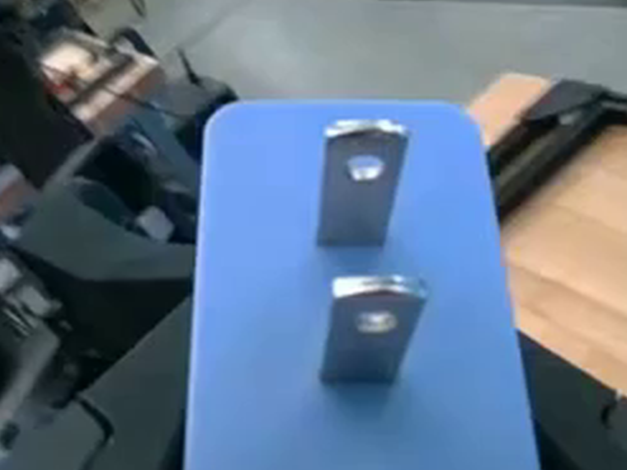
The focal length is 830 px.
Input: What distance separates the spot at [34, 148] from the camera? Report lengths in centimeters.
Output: 51.4 centimeters
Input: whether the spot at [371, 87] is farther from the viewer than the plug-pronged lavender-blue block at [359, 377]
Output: yes
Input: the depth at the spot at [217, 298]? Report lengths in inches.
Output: 2.9 inches
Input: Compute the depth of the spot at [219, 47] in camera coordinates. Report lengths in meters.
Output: 4.746 meters
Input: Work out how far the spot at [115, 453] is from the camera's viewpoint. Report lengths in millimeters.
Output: 65 millimeters
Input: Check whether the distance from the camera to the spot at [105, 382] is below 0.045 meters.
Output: no
